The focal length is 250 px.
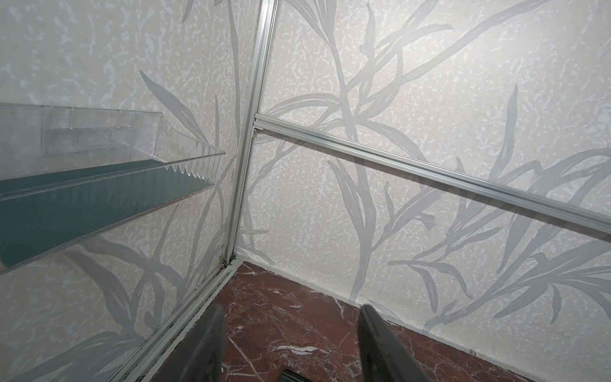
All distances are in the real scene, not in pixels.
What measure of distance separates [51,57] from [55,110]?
0.05 metres

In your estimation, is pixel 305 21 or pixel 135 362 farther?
pixel 305 21

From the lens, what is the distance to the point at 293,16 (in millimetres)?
580

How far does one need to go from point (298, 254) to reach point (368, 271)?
0.20 metres

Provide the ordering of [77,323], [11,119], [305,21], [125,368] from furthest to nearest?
[305,21], [125,368], [77,323], [11,119]

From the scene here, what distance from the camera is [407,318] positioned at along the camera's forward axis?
28.59 inches

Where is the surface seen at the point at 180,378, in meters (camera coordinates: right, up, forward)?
(-0.031, -0.044, 0.063)

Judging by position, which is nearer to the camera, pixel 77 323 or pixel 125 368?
pixel 77 323

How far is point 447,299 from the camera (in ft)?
2.27

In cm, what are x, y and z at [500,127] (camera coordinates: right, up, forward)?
(42.5, 13.2, 56.6)

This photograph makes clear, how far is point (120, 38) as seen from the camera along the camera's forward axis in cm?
27.7

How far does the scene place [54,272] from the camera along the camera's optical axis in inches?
11.46

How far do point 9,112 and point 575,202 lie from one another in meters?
0.93

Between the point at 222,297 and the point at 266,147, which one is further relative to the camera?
the point at 266,147

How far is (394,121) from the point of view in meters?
0.60

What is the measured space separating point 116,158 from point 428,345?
2.483 ft

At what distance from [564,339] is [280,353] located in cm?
68.7

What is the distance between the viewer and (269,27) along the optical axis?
1.889 ft

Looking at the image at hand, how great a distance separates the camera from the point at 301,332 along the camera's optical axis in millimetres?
578

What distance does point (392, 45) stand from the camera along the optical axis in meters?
0.56

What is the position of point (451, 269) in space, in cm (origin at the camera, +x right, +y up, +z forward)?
(36.8, -18.5, 67.0)

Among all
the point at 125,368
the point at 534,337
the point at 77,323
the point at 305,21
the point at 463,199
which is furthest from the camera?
the point at 534,337

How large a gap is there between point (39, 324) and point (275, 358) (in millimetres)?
373
